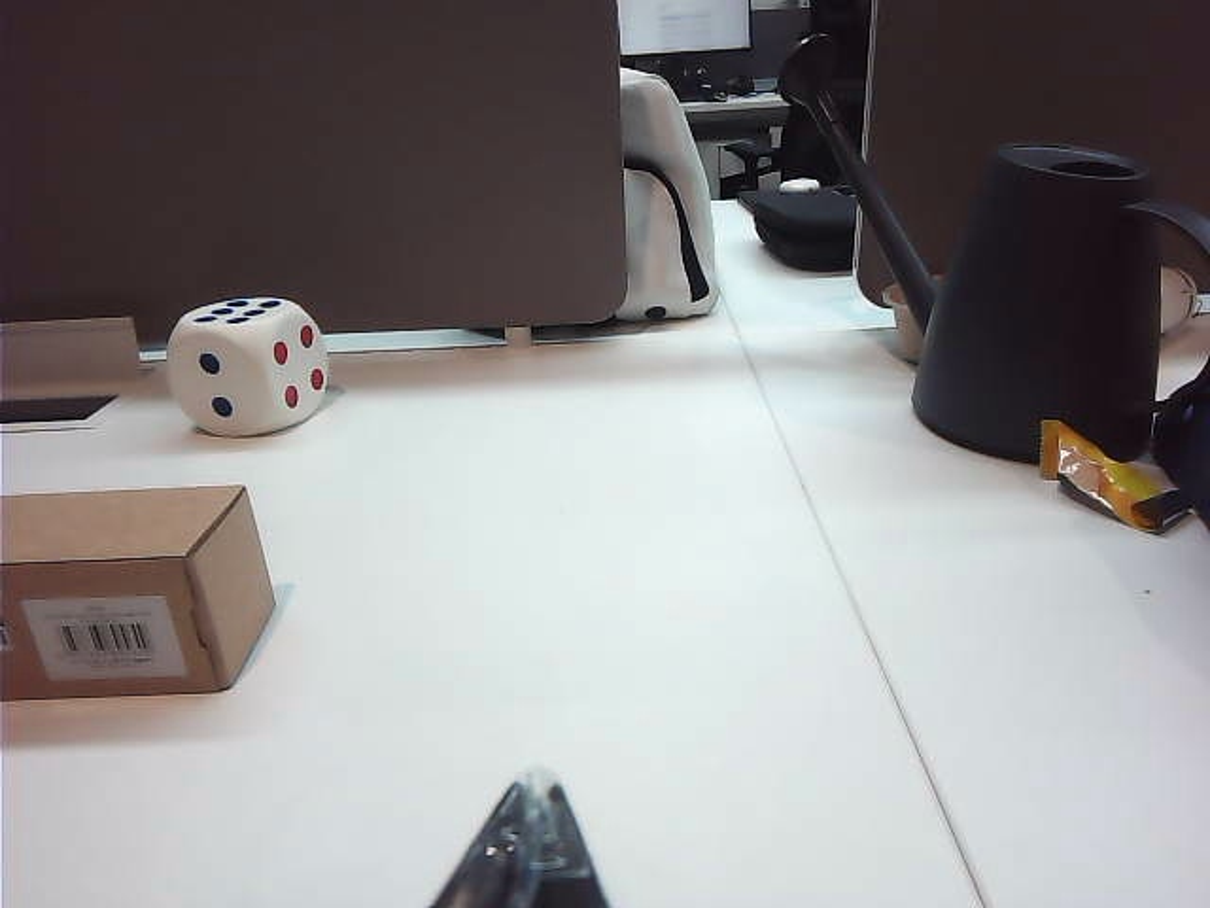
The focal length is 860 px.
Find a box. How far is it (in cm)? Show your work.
Position in the image: (137, 591)
Opposite edges: (130, 490), (138, 692)
Span in pixels = √((138 - 130)² + (692 - 490)²) = 202 px
True span ≈ 9.0 cm
Depth = focal length · true span / span in pixels = 860 · 9.0 / 202 = 38.3 cm
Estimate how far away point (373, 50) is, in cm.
66.9
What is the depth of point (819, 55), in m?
0.754
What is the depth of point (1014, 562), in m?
0.434
